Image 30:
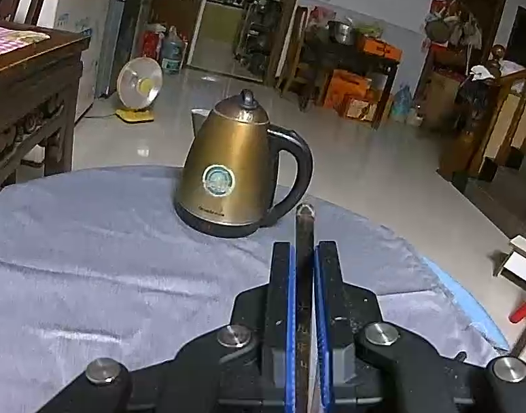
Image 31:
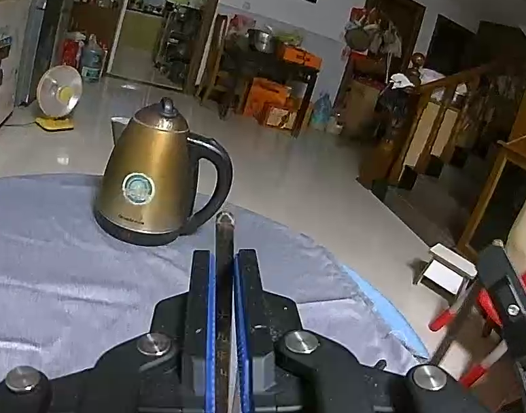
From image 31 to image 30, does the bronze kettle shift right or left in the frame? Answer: Right
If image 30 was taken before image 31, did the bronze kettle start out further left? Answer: No
